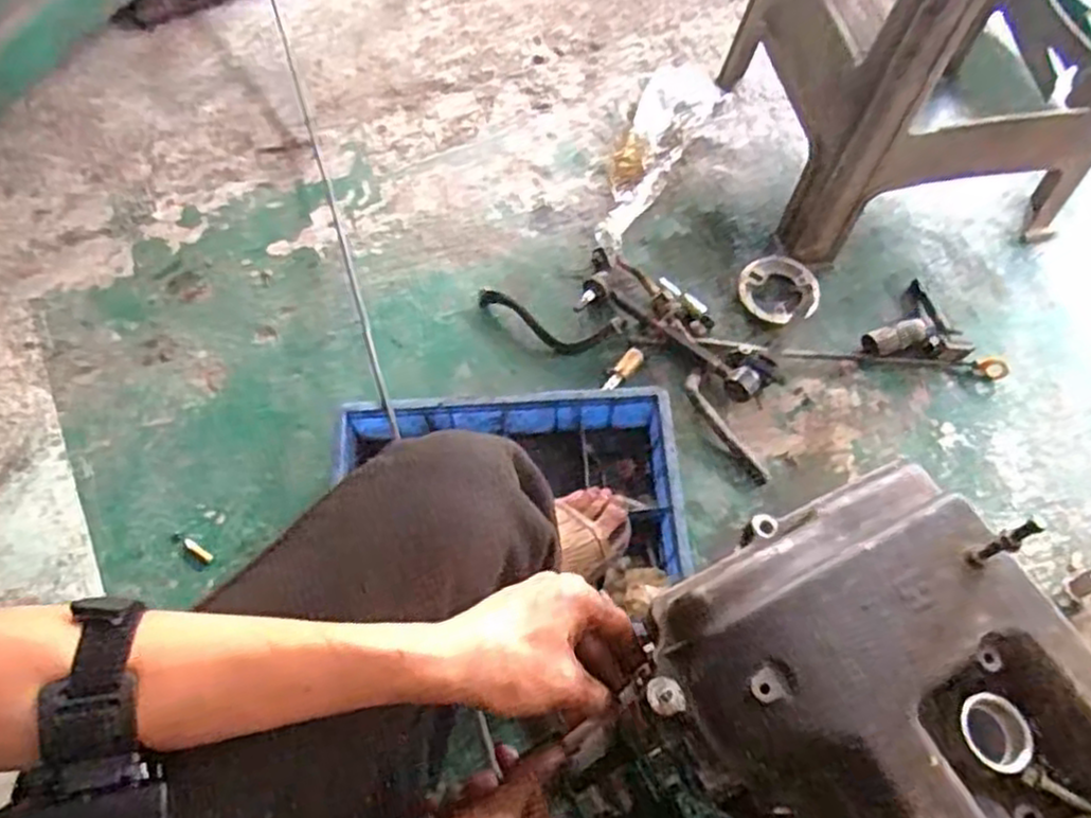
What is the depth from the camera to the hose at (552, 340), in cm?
112.7
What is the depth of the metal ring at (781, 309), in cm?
114.9
